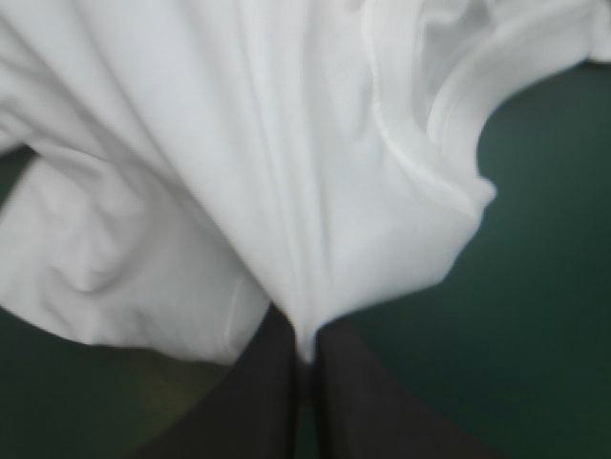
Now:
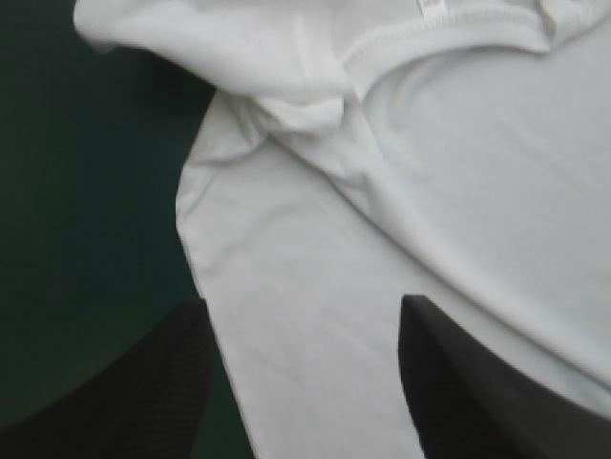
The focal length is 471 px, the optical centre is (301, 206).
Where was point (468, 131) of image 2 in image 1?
out of view
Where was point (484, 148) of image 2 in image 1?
out of view
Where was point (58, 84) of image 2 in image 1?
out of view
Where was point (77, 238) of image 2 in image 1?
out of view
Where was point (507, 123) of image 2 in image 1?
out of view
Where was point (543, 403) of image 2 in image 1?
on the gripper
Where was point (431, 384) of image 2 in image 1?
on the gripper
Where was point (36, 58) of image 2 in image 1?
out of view
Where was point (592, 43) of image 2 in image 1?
out of view
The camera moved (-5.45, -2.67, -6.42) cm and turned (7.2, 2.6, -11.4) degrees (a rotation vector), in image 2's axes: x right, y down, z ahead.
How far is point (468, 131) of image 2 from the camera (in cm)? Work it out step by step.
Same point in image 1: out of view, so can't triangulate
Depth by eye ≈ 30.0 cm
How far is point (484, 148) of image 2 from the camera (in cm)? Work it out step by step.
Same point in image 1: out of view, so can't triangulate
Depth by eye ≈ 29.9 cm
